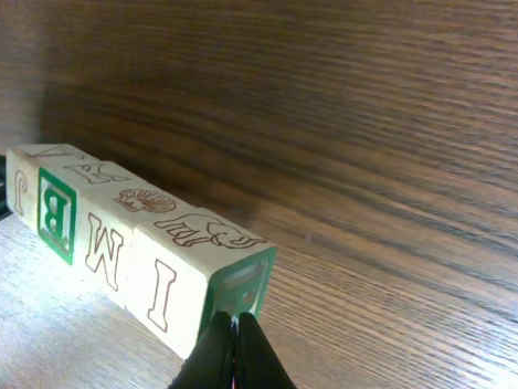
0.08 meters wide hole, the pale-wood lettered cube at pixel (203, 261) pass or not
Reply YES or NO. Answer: YES
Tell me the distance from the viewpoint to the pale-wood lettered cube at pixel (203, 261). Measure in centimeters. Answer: I'd say 9.4 centimeters.
